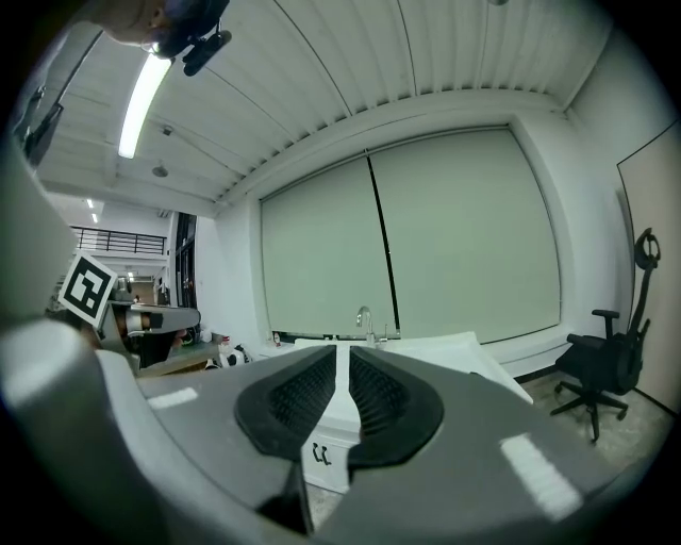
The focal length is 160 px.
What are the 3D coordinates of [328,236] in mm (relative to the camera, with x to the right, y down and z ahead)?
(-170, -351, 1673)

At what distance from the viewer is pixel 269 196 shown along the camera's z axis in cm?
206.0

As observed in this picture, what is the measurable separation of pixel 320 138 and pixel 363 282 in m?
1.603

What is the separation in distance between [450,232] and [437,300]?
598 mm

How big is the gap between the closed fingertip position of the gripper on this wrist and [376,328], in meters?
1.477

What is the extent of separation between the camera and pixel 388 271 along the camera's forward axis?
4.674 ft

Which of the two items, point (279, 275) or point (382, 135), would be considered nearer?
point (382, 135)

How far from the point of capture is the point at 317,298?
5.609 feet

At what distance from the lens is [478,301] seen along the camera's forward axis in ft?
3.624

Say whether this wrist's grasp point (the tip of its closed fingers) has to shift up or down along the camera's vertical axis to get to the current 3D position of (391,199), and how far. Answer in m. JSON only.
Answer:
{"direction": "up", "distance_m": 0.724}

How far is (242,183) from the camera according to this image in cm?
194.8

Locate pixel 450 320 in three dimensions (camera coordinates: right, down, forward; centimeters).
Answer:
(91.7, 44.2, 119.6)

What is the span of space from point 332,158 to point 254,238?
57.30 inches

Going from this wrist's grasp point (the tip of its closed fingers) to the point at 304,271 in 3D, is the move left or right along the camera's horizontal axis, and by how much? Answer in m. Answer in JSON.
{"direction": "left", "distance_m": 0.441}

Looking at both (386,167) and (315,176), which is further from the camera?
(315,176)

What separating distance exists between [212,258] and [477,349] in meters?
3.503

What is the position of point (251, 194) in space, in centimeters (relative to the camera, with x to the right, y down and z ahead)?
(-135.0, -110.2, 201.2)

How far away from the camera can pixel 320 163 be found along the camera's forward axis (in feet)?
5.460

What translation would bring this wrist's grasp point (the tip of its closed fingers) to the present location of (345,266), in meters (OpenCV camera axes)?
(0.017, -0.084, 1.485)

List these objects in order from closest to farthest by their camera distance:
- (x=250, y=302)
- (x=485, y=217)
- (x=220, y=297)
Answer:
(x=485, y=217)
(x=250, y=302)
(x=220, y=297)

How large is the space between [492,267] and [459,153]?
3.663 feet

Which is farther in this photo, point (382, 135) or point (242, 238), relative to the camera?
point (242, 238)

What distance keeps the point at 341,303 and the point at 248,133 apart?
6.876 ft

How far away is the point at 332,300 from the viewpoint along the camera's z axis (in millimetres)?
1641

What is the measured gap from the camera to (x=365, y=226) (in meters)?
1.516

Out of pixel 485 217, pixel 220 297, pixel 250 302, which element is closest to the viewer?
pixel 485 217

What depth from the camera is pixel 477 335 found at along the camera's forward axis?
1.092 meters
